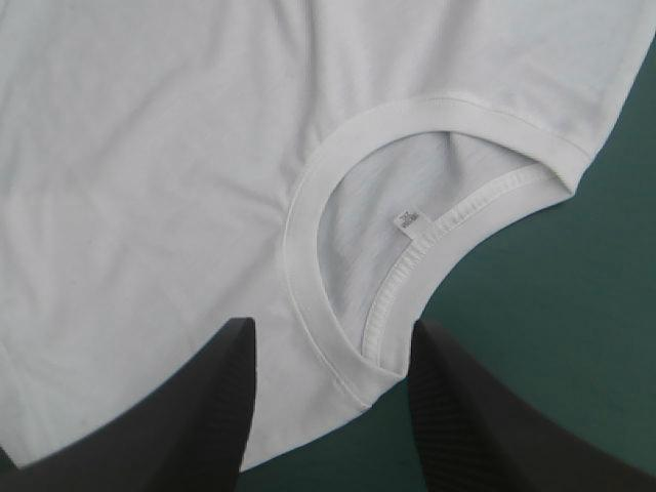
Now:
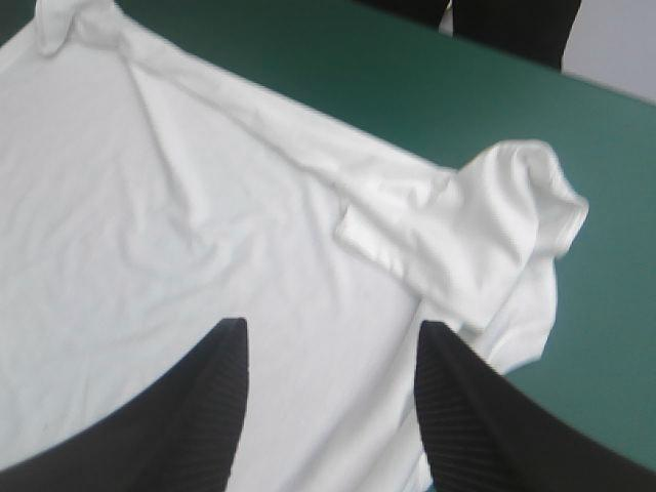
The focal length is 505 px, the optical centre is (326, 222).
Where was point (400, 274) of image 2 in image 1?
out of view
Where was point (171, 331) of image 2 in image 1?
[207, 55]
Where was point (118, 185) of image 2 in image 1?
out of view
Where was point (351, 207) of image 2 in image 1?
out of view
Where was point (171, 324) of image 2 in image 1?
[205, 47]
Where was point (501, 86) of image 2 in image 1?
out of view
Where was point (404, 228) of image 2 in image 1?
out of view
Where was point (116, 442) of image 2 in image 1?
on the gripper
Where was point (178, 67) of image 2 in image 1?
out of view
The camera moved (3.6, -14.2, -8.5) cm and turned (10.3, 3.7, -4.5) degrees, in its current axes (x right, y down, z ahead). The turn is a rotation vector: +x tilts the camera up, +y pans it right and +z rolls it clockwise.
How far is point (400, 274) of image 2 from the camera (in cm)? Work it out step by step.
Match in image 1: out of view, so can't triangulate
Estimated depth ≈ 42.3 cm
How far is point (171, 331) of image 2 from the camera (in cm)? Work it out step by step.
Match in image 1: (207, 55)
Lens distortion: small
Without the rotation = (207, 55) rotated by (-10.3, -3.7, 4.5) degrees = (188, 139)
Shift in y = 139 - 331 = -192 px
Pixels from centre = 139 - 222 = -83 px
Depth = (focal length * move down - pixels from centre * move ahead) / shift = (505 * (-14.2) - (-83) * (-8.5)) / (-192) = (-7171 - 705.5) / (-192) = -7876.5 / (-192) = 41.0 cm
